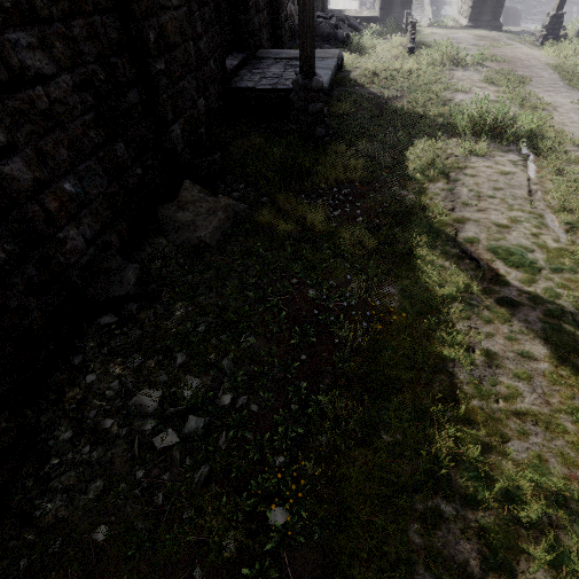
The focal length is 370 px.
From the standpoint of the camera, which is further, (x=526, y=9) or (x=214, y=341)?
(x=526, y=9)

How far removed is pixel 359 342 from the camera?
3898 millimetres

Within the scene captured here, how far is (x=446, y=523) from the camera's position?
8.75ft

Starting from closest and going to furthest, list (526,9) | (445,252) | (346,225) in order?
(445,252) < (346,225) < (526,9)

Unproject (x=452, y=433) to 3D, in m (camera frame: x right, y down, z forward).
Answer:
(1.38, 1.21, 3.09)

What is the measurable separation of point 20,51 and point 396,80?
10108 millimetres

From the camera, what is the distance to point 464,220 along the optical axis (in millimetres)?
5091

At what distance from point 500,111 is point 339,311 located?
5814mm

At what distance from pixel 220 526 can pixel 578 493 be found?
270 centimetres

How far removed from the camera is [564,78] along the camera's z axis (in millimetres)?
9460

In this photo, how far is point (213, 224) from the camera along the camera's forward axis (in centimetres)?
528

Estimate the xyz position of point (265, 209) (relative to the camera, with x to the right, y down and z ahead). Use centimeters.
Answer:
(-35, -121, 546)

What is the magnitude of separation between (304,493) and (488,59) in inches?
557

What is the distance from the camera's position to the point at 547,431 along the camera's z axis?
9.99 ft

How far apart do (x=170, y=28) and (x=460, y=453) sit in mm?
6257

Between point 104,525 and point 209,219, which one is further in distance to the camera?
point 209,219

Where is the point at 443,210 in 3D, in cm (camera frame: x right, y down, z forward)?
(231, -120, 534)

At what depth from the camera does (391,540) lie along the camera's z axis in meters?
2.66

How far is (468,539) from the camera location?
2.58 m

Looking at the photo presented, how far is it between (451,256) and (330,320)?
73.0 inches

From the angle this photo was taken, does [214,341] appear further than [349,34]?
No

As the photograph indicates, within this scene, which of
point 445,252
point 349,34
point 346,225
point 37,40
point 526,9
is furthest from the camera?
point 526,9

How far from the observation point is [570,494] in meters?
2.67
